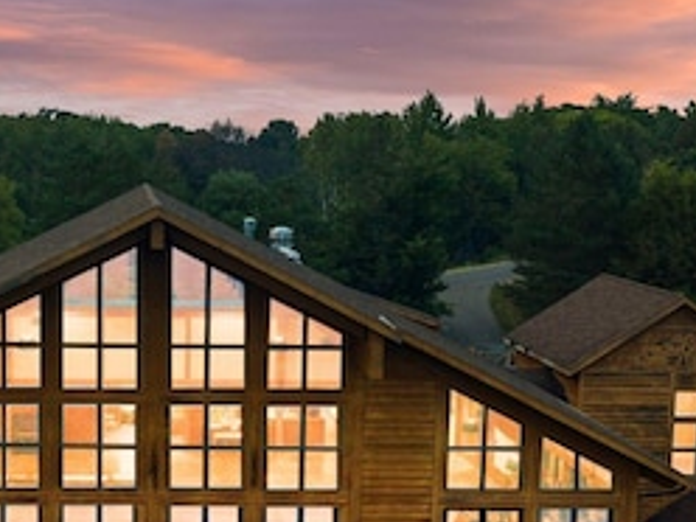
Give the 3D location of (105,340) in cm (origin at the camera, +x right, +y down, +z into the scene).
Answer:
(-451, 148, 2351)

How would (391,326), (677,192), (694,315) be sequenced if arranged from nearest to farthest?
(391,326)
(694,315)
(677,192)

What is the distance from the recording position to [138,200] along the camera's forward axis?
27522 mm

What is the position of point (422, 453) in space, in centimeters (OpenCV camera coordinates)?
(139, 365, 2451)

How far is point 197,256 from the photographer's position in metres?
23.6

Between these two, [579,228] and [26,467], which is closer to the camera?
[26,467]

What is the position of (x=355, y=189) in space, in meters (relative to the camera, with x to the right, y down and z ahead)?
(0.33, -4.28, 78.79)

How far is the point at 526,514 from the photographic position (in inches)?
986

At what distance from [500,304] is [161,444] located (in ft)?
178

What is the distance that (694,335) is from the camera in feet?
115

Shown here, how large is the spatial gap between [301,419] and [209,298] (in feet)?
9.51

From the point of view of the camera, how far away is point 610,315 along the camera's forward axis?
37299mm

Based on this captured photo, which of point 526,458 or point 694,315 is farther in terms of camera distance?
point 694,315

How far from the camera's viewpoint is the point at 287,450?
79.4 feet

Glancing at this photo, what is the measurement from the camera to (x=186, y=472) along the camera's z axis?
23959 millimetres

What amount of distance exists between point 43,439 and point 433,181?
50.4 m

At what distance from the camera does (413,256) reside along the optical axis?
6774cm

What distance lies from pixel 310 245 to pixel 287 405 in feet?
171

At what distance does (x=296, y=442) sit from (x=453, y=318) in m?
52.3

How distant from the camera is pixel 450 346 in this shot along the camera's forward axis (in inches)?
988

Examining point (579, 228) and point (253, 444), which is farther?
point (579, 228)

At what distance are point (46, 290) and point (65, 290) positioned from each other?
0.36 metres

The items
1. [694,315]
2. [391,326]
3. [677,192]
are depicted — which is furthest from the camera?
[677,192]
